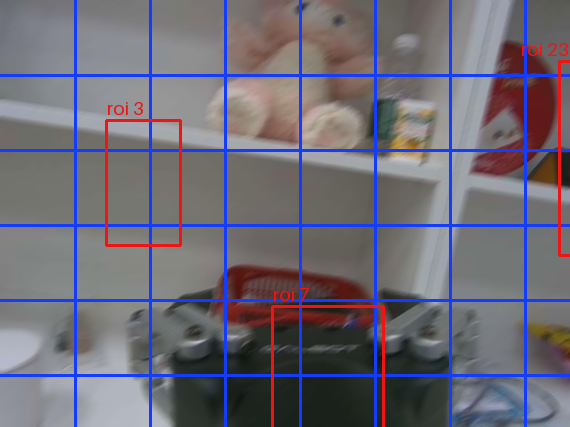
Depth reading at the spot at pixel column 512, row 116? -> Approximately 57.0 cm.
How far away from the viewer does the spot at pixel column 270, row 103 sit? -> Approximately 46.9 cm.
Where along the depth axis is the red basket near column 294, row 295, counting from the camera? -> About 67.7 cm.
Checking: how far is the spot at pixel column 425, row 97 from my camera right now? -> Maybe 48.9 cm.
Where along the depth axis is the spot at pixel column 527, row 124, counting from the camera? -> The camera is 57.4 cm from the spot at pixel column 527, row 124.
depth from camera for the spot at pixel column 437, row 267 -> 44.0 cm, roughly.
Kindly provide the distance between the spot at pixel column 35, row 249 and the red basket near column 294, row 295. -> roughly 50.3 cm
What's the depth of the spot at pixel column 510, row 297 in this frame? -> Depth: 71.6 cm.
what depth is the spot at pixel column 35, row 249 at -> It's about 65.9 cm away.
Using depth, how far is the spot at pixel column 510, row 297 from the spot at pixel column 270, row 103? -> It's about 63.6 cm.
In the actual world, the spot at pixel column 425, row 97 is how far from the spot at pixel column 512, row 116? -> Roughly 19.7 cm.
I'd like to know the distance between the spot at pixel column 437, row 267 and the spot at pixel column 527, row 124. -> Close to 33.1 cm.
